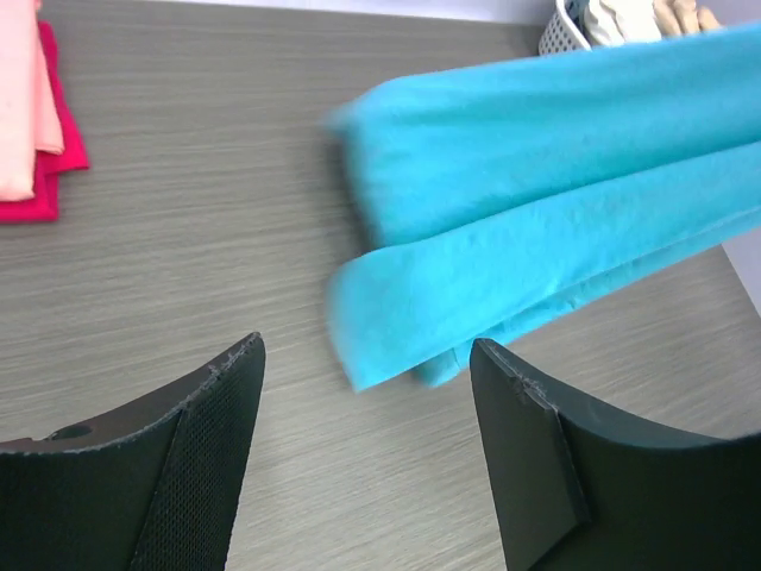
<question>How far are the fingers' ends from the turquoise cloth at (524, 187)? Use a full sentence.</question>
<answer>The distance from the fingertips to the turquoise cloth is 14.3 in.</answer>
